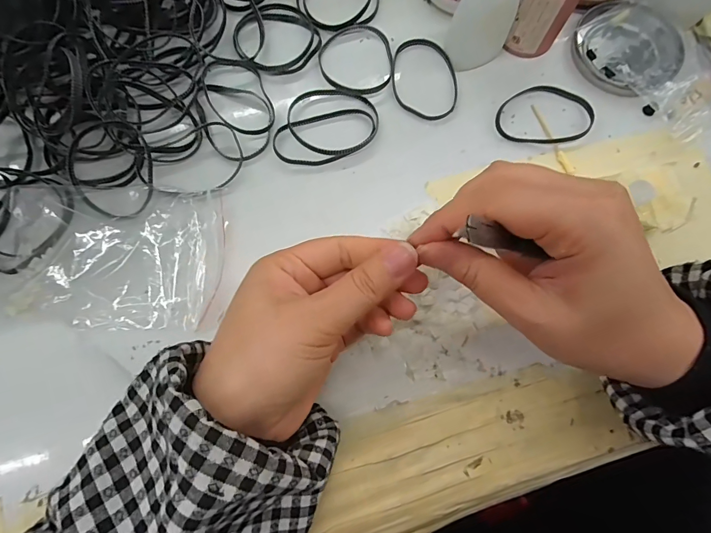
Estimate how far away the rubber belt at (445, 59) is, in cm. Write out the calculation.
Endpoints: (424, 38), (424, 120)
Real size ≈ 6.1 cm
Size in the image = 120 - 38 = 82 px
Focal length ≈ 380 px
Depth = focal length · real size / size in the image = 380 · 6.1 / 82 = 28.3 cm
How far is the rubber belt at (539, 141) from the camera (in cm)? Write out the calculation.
Endpoints: (495, 116), (595, 116)
Real size ≈ 7.3 cm
Size in the image = 595 - 495 = 100 px
Depth = focal length · real size / size in the image = 380 · 7.3 / 100 = 27.7 cm
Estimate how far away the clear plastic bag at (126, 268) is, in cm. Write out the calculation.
Endpoints: (0, 259), (224, 259)
Real size ≈ 13.9 cm
Size in the image = 224 - 0 = 224 px
Depth = focal length · real size / size in the image = 380 · 13.9 / 224 = 23.6 cm
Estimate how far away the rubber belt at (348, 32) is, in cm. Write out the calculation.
Endpoints: (317, 59), (393, 59)
Real size ≈ 5.6 cm
Size in the image = 393 - 317 = 76 px
Depth = focal length · real size / size in the image = 380 · 5.6 / 76 = 28.0 cm
